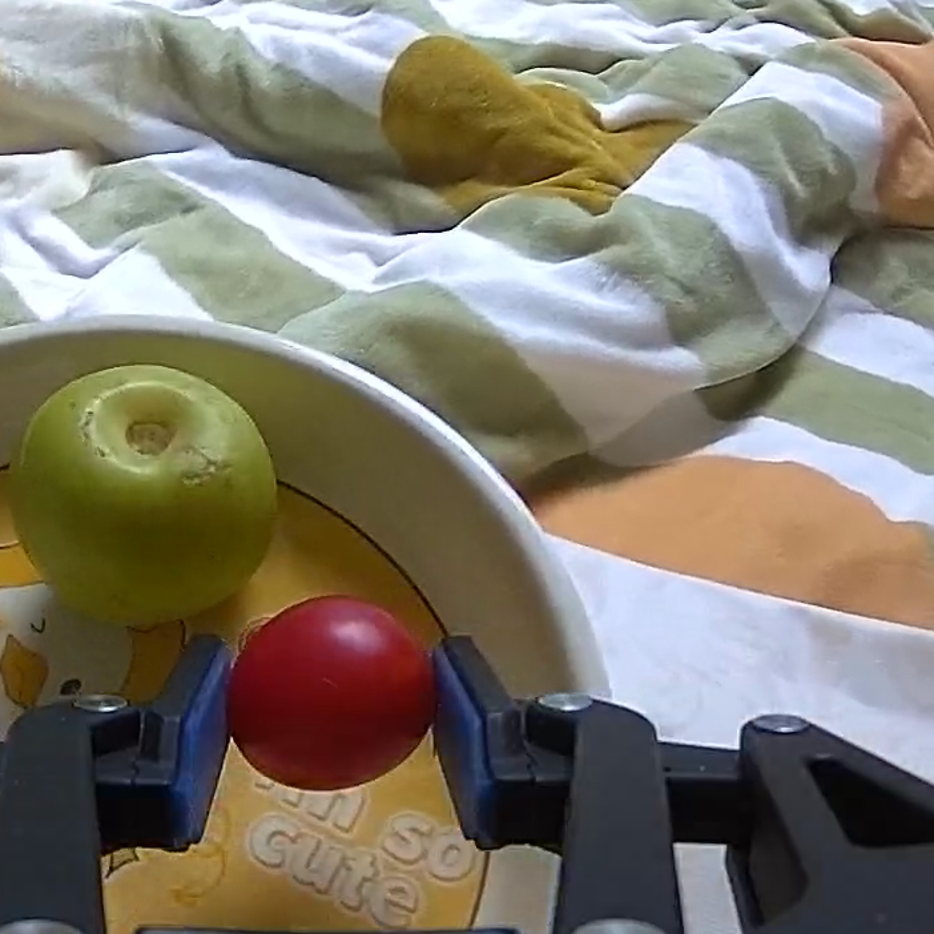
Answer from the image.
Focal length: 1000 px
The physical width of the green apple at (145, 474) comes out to 2.0 in.
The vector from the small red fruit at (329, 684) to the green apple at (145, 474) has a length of 2.3 in.
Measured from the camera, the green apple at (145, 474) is 6.8 in away.
